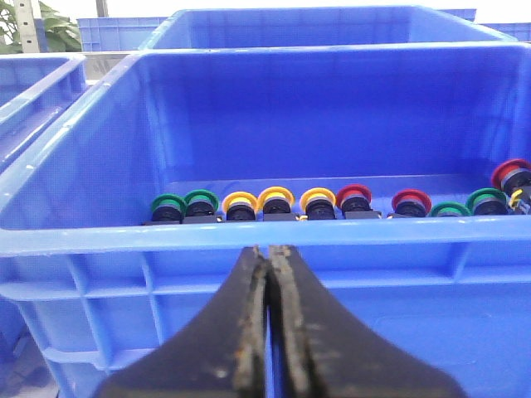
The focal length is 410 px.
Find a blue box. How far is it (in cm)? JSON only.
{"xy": [102, 33], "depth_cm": 137.9}
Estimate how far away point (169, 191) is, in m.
0.479
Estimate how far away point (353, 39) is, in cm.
70.4
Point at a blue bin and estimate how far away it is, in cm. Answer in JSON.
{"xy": [399, 24], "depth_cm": 69.5}
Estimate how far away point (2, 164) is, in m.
0.267
